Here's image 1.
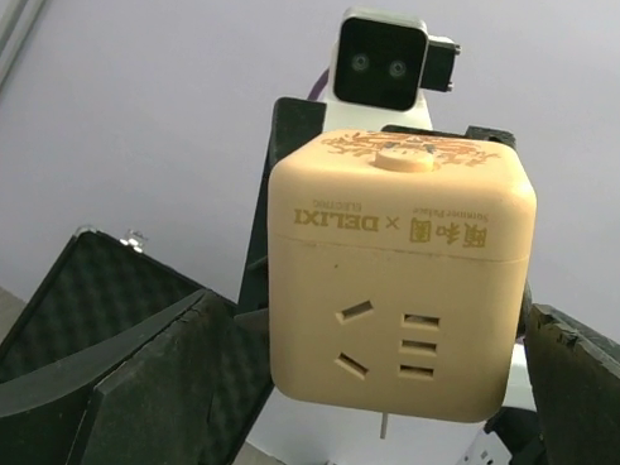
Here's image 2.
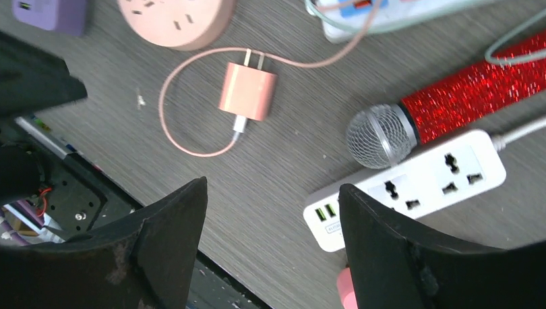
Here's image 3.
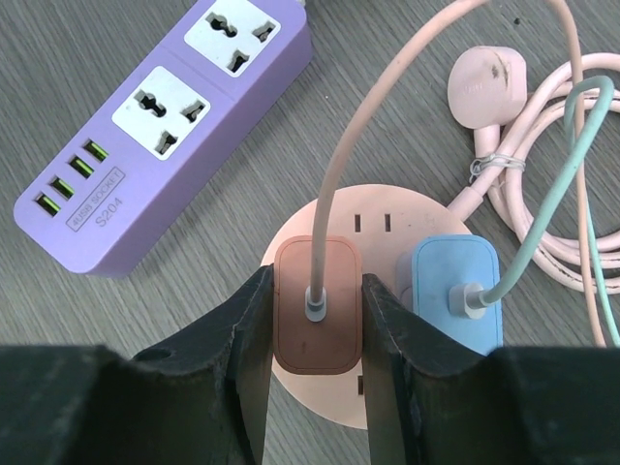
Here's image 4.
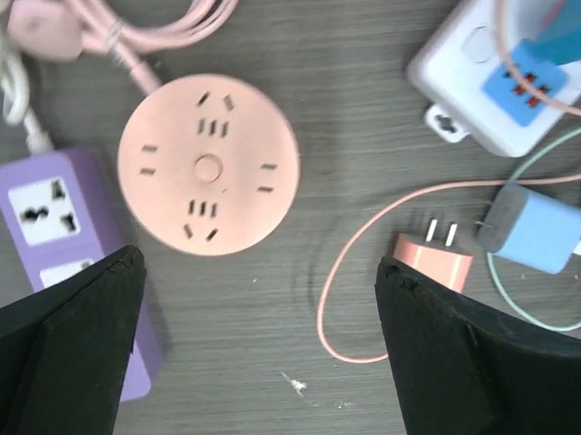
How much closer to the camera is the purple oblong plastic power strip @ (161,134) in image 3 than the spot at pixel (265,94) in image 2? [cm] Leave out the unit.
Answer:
6.1
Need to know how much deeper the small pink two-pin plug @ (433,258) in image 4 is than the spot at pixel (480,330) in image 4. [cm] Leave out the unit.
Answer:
17.3
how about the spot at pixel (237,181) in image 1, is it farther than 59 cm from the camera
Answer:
yep
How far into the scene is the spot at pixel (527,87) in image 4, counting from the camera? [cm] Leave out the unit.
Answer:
23.0
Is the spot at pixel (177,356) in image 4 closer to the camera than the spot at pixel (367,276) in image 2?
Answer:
nope
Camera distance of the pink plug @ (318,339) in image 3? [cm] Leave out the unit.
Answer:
12.7
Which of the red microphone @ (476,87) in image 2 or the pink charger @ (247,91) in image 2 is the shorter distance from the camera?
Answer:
red microphone
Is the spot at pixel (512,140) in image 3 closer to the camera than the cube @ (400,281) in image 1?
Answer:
nope
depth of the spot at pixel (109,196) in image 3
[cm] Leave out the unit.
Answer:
18.6
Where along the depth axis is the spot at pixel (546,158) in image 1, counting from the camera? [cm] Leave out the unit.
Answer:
75.4
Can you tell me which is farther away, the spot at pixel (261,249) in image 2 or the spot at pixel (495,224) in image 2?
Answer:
spot at pixel (261,249) in image 2
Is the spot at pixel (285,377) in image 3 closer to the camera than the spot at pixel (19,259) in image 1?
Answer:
yep
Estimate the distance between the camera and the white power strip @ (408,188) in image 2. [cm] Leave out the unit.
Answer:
23.5
